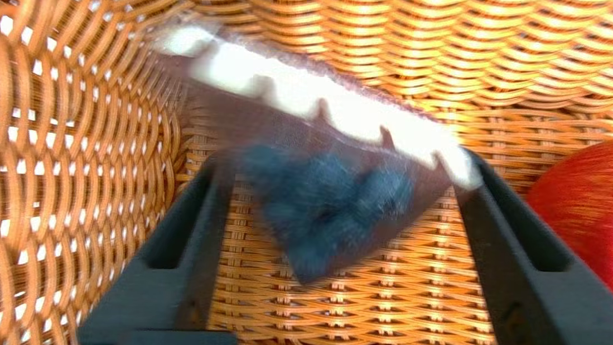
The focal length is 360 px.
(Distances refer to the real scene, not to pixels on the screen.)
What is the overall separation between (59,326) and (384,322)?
0.12 metres

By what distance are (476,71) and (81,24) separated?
0.15m

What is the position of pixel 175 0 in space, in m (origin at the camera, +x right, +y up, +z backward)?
(-0.046, 0.060, -0.127)

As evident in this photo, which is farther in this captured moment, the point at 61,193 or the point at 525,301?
the point at 61,193

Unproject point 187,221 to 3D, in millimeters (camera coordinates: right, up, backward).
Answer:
(-32, -13, -99)

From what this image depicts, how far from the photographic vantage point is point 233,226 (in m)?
0.17

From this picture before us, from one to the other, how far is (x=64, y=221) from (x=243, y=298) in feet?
0.26

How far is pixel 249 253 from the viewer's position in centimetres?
16.6

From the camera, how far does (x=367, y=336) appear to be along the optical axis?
0.16 m

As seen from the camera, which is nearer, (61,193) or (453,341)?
(61,193)

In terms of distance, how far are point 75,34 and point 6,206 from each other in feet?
0.18

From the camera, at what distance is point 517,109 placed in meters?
0.17

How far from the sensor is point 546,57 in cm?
14.2

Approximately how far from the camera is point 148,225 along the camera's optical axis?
151mm

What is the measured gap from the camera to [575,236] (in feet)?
0.38

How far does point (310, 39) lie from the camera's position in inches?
5.47

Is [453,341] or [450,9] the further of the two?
[453,341]

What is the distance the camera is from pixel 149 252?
0.09 meters

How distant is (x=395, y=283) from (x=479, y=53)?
0.10m

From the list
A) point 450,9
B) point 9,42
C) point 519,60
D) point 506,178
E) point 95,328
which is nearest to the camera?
point 95,328

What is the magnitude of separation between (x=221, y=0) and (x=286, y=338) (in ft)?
0.46

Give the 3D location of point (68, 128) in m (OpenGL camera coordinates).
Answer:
(-0.075, 0.014, -0.115)

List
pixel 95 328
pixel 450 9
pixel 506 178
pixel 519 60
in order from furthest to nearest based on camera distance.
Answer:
pixel 506 178
pixel 519 60
pixel 450 9
pixel 95 328
